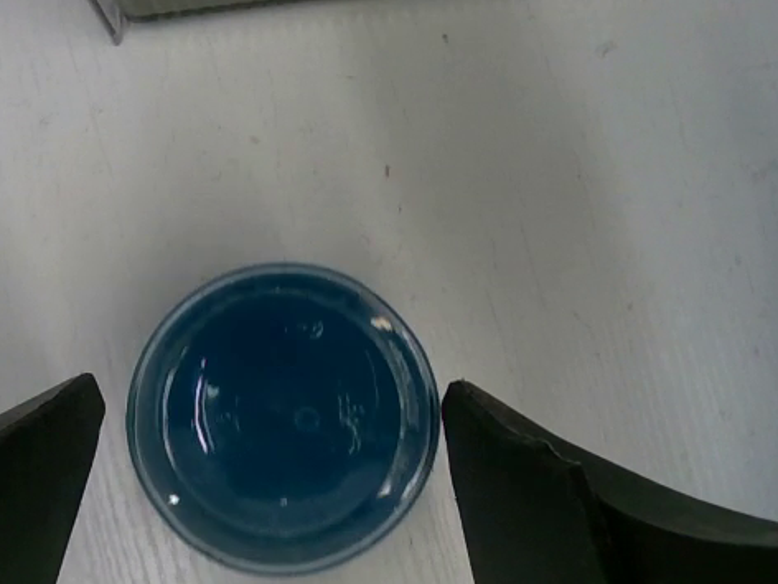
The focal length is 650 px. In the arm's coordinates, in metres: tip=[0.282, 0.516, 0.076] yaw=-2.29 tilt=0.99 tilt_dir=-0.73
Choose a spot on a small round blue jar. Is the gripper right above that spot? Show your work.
Small round blue jar: at (284, 418)
Spot straight below the gripper: (269, 395)
Error right in the picture ≈ 0.003 m
Error up in the picture ≈ -0.005 m
Picture right, in the arm's axes = (cos(yaw), sin(yaw)) = (cos(-2.29), sin(-2.29)) = (-0.659, -0.752)
Picture up, in the arm's axes = (-sin(yaw), cos(yaw)) = (0.752, -0.659)
Move = error right * picture right + error up * picture up = 0.003 * (-0.659, -0.752) + (-0.005) * (0.752, -0.659) = (-0.006, 0.001) m
Goal = tip + move = (0.282, 0.516) + (-0.006, 0.001) = (0.276, 0.517) m
Length of the move = sqrt((-0.006)^2 + 0.001^2) = 0.006 m
Lined up (within 0.02 m)? 0.006 < 0.02, so yes
